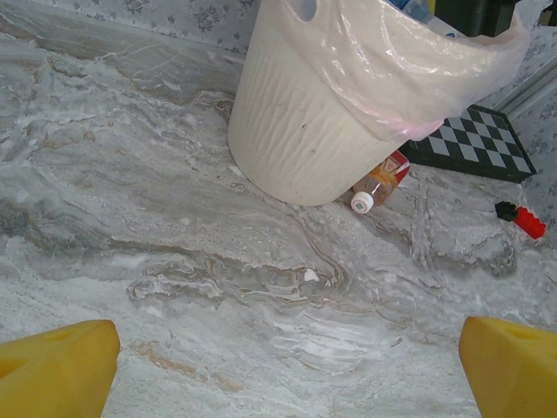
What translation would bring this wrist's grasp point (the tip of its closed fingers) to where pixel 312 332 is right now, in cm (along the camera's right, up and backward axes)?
(3.6, -11.7, -33.0)

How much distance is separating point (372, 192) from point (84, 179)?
15.45 inches

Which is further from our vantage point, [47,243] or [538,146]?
[538,146]

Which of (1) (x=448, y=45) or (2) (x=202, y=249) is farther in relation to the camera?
(2) (x=202, y=249)

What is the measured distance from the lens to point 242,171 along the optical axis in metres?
0.495

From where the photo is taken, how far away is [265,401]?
0.365 meters

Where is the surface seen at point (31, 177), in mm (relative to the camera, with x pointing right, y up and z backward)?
(-287, 37, -387)

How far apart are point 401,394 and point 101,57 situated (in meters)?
0.629

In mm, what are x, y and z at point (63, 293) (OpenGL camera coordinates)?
(-223, -85, -344)

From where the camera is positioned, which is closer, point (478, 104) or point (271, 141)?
point (271, 141)

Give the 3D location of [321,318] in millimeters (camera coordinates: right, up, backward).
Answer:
(50, -139, -436)

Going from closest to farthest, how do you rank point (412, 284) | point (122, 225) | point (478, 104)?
point (122, 225)
point (412, 284)
point (478, 104)

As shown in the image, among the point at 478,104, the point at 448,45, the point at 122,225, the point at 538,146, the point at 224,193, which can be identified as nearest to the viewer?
the point at 448,45

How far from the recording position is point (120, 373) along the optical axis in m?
0.330

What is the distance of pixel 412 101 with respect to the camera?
30.4cm

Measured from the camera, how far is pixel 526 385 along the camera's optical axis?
0.227 feet

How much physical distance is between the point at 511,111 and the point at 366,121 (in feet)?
2.495

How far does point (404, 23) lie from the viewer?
248 millimetres

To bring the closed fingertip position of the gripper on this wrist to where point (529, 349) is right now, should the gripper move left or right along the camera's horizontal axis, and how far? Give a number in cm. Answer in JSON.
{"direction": "right", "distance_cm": 5.0}

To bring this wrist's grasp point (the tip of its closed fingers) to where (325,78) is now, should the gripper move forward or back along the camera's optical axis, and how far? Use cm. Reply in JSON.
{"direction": "forward", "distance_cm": 21.7}

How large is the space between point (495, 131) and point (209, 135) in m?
0.646

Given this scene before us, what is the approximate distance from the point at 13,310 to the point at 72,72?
0.328 metres

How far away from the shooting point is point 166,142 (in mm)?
476

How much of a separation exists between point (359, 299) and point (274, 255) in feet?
0.435

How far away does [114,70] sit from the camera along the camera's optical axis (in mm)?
503

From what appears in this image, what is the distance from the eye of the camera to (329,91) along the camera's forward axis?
0.321 m

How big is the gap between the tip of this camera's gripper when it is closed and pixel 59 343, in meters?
0.054
